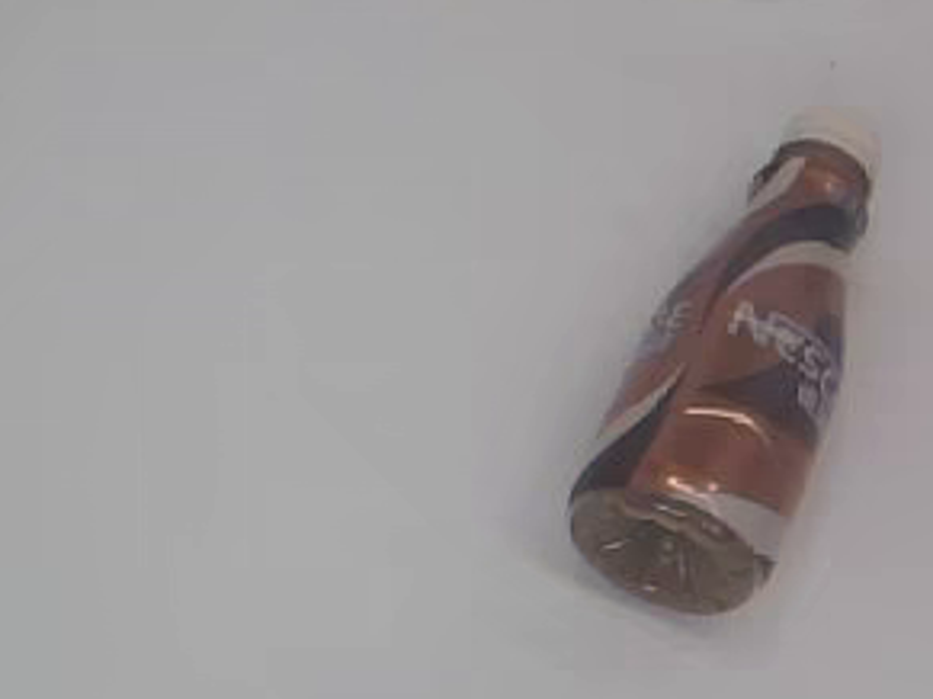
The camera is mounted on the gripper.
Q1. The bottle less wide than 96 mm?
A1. yes

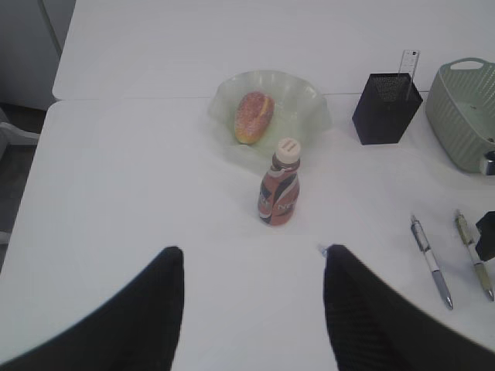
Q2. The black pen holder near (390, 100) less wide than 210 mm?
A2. yes

